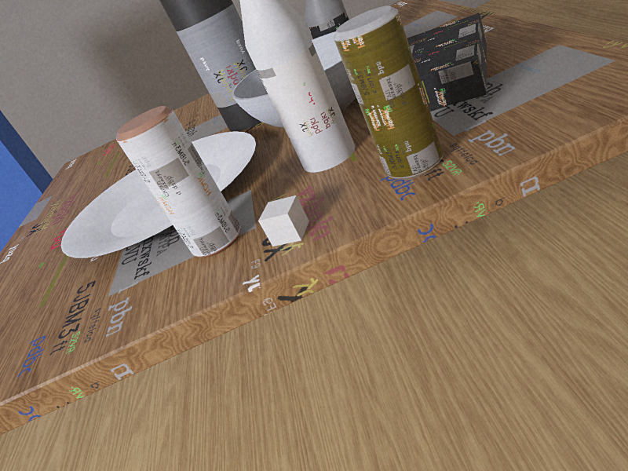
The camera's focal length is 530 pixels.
Find the depth of the box near (451, 61).
a) 116 cm
b) 54 cm
b) 54 cm
Could you tell me how far apart the can near (179, 180) and the plate near (137, 206) really are?
a) 96 cm
b) 25 cm
c) 62 cm
d) 40 cm
b) 25 cm
Verify: the can near (179, 180) has smaller depth from the camera than the spot at pixel (329, 38).
a) No
b) Yes
b) Yes
I want to know how far the plate near (137, 206) is from the camera.
a) 68 cm
b) 33 cm
a) 68 cm
